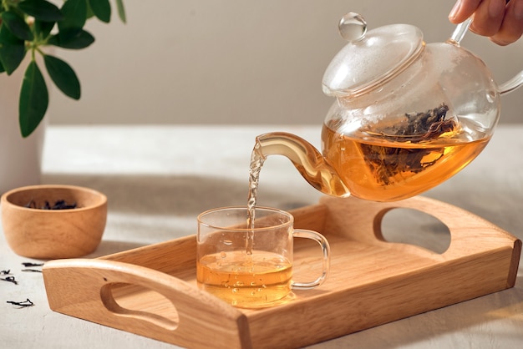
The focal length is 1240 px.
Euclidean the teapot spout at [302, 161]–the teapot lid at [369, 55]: 10.4 cm.
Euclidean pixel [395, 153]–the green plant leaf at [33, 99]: 38.9 cm.
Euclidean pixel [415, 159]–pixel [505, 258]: 14.0 cm.
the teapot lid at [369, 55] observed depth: 96.0 cm.
